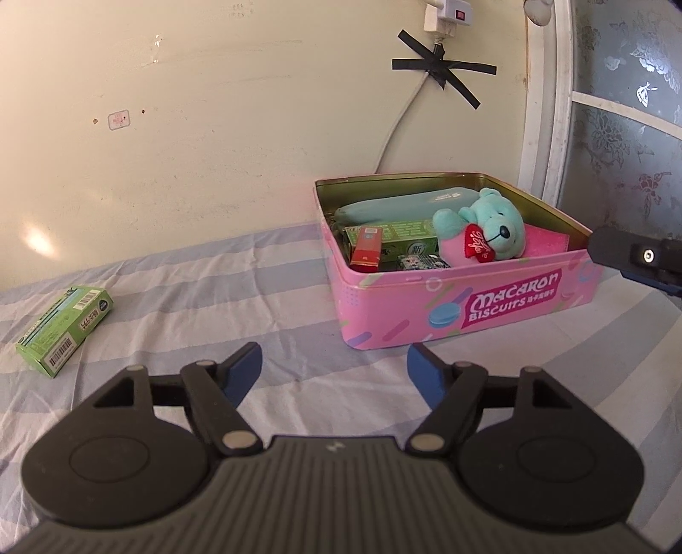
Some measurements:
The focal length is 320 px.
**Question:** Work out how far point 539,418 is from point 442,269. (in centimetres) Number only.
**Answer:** 15.4

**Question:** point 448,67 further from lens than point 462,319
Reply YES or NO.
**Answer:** YES

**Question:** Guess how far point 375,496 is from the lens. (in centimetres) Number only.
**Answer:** 4.5

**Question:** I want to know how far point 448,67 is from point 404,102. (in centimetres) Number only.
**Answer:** 10.6

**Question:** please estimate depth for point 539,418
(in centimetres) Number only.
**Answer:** 6.0

